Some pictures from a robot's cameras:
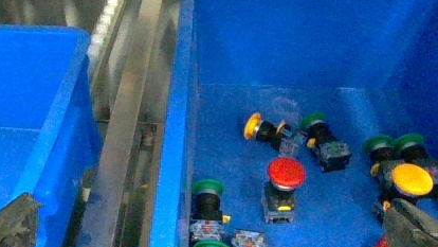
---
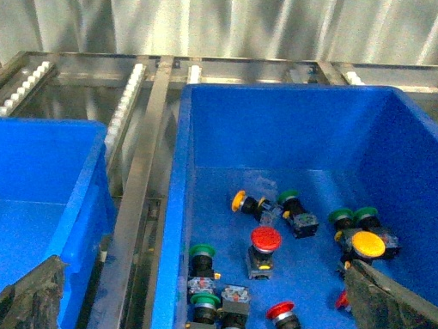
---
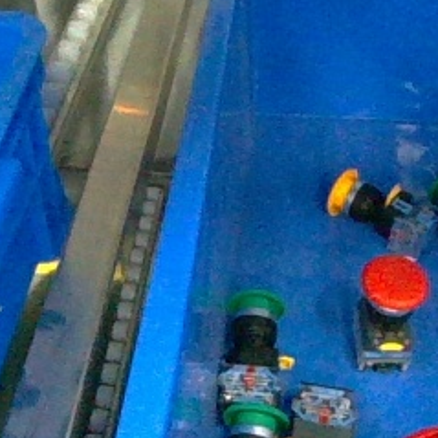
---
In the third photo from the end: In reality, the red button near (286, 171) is 1.7 in wide.
